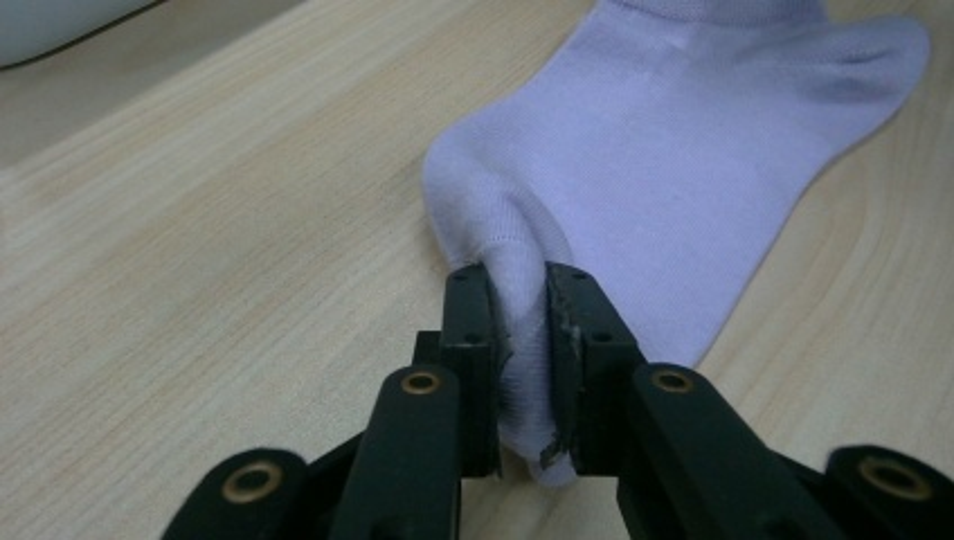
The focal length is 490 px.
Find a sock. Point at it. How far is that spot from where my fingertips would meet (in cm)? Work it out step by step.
Where the fingertips would meet: pixel (518, 302), depth ≈ 11.4 cm
Sock: pixel (631, 174), depth ≈ 12.6 cm
Forward = object depth − fingertip depth = 12.6 − 11.4 = 1.2 cm
Right of the fingertips ≈ 3.0 cm
Down from the fingertips ≈ -3.2 cm
Distance = √(forward² + right² + down²) = √(1.2² + 3.0² + (-3.2)²) = 4.5 cm
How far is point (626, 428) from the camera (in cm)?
6.9
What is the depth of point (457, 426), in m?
0.059
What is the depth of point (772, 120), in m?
0.143
